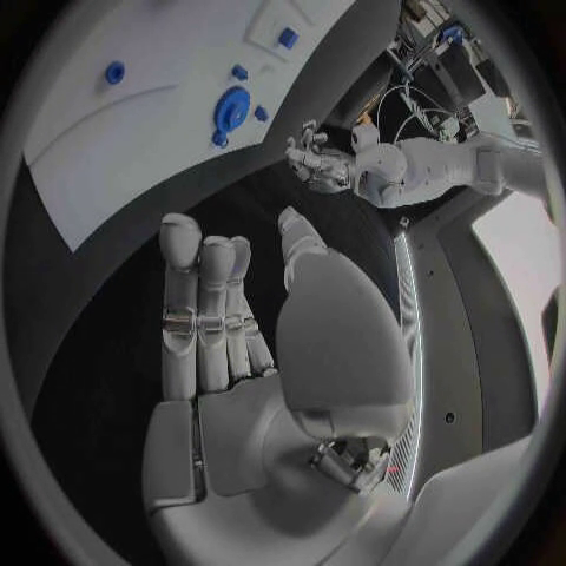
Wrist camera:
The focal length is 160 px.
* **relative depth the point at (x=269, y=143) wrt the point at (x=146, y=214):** 18 cm.
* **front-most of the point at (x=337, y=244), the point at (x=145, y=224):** The point at (x=145, y=224).
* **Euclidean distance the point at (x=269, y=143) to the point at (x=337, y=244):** 98 cm.
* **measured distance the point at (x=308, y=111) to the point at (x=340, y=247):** 96 cm.
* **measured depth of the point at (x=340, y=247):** 122 cm.
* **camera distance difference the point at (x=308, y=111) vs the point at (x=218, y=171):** 8 cm.
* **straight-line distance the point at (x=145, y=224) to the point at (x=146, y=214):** 2 cm.
